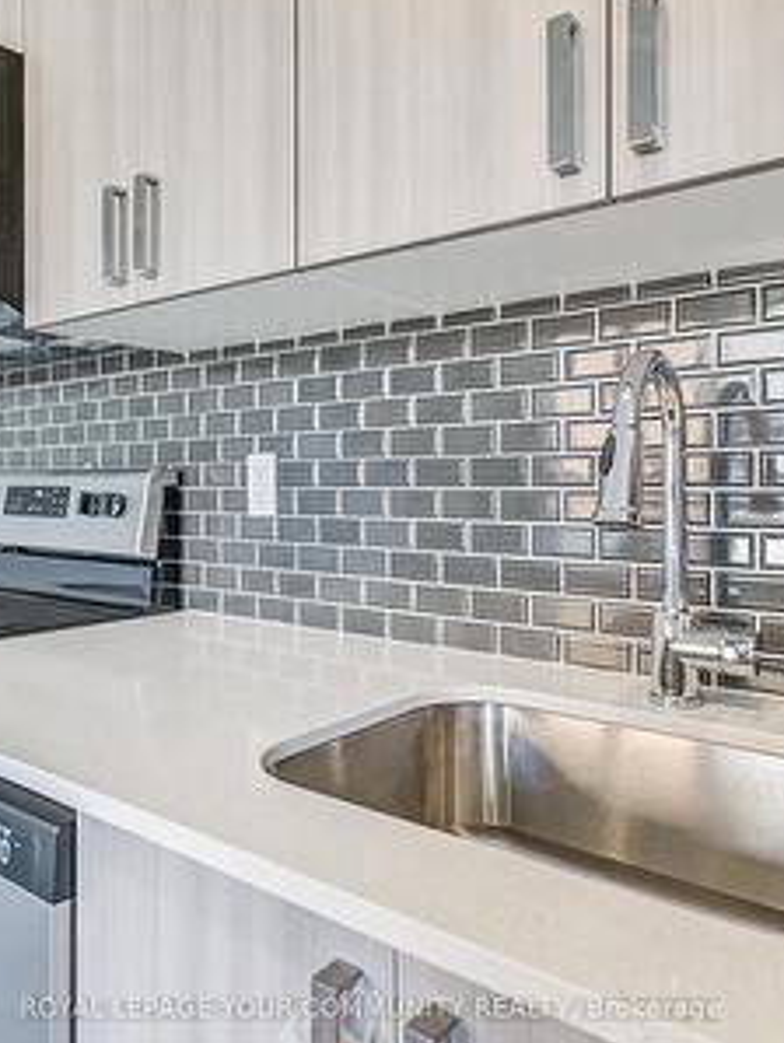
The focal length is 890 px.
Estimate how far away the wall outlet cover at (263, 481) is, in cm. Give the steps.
Opposite edges: (261, 452), (262, 517)
Physical span ≈ 11.3 cm
Span in pixels = sqrt((262 - 261)^2 + (517 - 452)^2) = 65 px
Depth = focal length * physical span / span in pixels = 890 * 11.3 / 65 = 154.7 cm
